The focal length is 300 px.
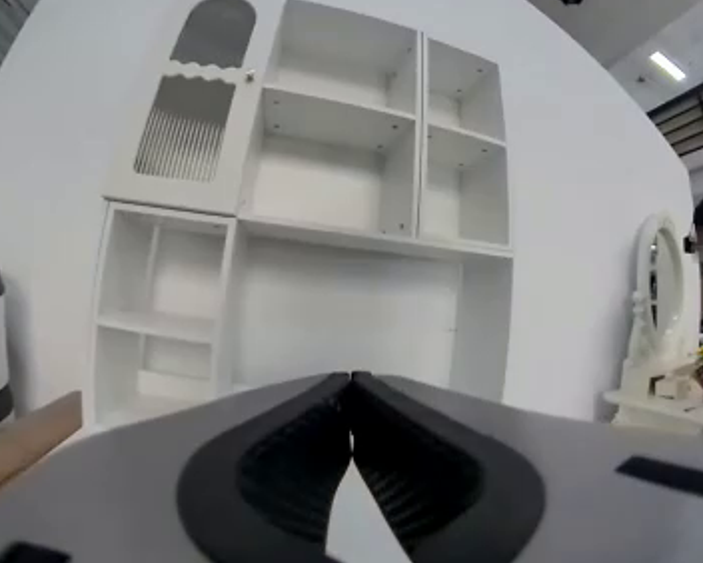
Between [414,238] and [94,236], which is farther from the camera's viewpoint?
[94,236]

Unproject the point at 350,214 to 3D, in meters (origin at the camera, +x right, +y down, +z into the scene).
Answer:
(-0.003, -0.201, 0.888)

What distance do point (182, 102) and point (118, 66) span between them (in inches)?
25.25

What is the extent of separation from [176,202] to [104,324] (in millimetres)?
295

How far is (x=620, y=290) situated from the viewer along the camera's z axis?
44.99 inches

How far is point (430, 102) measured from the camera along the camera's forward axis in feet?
3.15

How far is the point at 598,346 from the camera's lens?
111.1 centimetres

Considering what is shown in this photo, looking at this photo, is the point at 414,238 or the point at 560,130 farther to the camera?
the point at 560,130

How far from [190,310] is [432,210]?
0.82 metres

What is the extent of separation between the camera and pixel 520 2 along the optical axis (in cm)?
109.8

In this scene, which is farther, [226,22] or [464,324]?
[464,324]

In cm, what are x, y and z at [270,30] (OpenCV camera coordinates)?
(-20.2, -61.1, 57.0)

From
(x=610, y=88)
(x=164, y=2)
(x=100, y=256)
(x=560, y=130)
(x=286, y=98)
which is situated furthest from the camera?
(x=610, y=88)

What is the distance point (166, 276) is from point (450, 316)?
2.986 feet

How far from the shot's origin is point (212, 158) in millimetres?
561

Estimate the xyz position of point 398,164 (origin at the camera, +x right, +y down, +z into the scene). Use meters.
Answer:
(0.131, -0.318, 0.775)

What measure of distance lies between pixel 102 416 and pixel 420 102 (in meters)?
1.08

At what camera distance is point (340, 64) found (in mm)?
862

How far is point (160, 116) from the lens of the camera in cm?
52.9

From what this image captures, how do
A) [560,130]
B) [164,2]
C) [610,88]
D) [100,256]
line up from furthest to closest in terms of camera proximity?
1. [610,88]
2. [560,130]
3. [164,2]
4. [100,256]

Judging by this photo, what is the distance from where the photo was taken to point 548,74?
1.09 m

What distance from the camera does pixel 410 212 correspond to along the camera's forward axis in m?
0.69

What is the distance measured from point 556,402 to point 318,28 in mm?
1594
